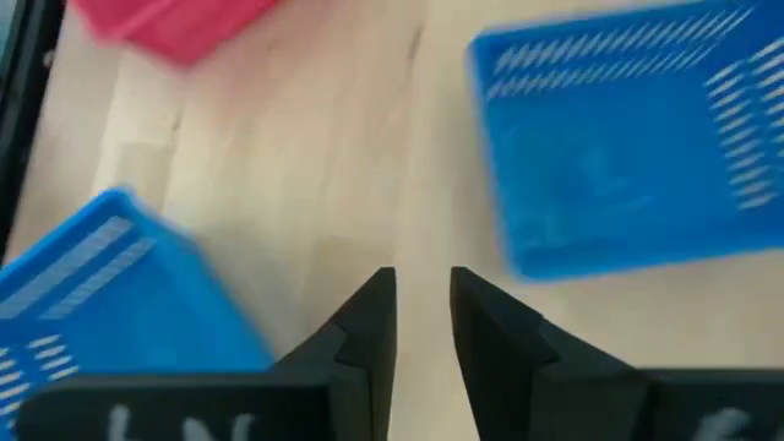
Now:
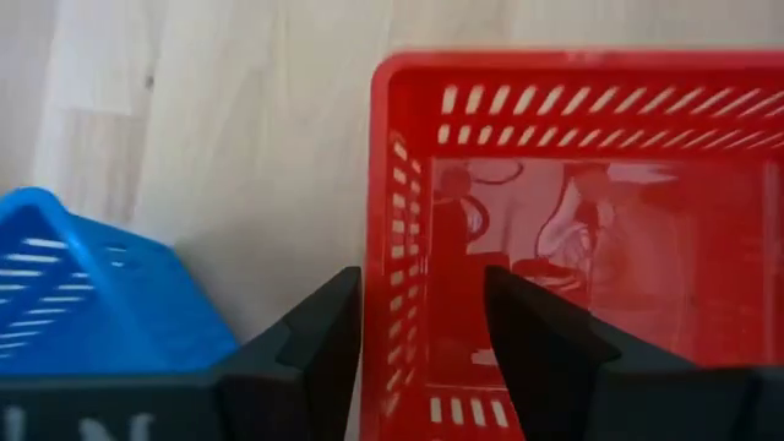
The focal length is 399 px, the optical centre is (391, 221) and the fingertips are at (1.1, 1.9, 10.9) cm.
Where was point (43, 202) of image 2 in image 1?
[123, 197]
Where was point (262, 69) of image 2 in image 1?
[252, 119]
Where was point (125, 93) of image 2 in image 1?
[160, 131]
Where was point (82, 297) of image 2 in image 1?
[124, 269]
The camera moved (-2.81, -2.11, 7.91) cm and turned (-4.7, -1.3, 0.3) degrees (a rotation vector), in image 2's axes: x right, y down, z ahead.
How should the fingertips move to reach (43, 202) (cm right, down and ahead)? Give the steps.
Same point in image 1: (123, 197)
Lens distortion: small
With the camera's turn undone = (123, 197) rotated by (4.7, 1.3, -0.3) degrees = (134, 166)
Shift in x = 134 - 43 = 91 px
Pixels from centre = 134 - 391 = -257 px
Depth = (focal length * move right - pixels from centre * move ahead) / shift = (399 * (-2.81) - (-257) * 7.91) / 91 = (-1121.19 - (-2032.87)) / 91 = 911.68 / 91 = 10.0 cm
Right of the camera ≈ -8.9 cm
Down from the camera ≈ -0.5 cm
Offset = (right, down, depth) - fingertips = (-8.9, -0.5, 10.0) - (1.1, 1.9, 10.9) = (-10.0, -2.4, -0.9) cm
If I closed now, would that point be between the fingertips? no
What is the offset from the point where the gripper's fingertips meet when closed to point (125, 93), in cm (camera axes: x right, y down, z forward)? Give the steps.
Same point in image 1: (160, 131)
Lens distortion: small
With the camera's turn undone = (160, 131) rotated by (4.7, 1.3, -0.3) degrees = (166, 98)
Shift in x = 166 - 125 = 41 px
Pixels from centre = 166 - 391 = -225 px
Depth = (focal length * move right - pixels from centre * move ahead) / shift = (399 * (-2.81) - (-225) * 7.91) / 41 = (-1121.19 - (-1779.75)) / 41 = 658.56 / 41 = 16.1 cm
Right of the camera ≈ -10.9 cm
Down from the camera ≈ -5.2 cm
Offset = (right, down, depth) - fingertips = (-10.9, -5.2, 16.1) - (1.1, 1.9, 10.9) = (-12.0, -7.1, 5.2) cm
If I closed now, would that point be between the fingertips? no
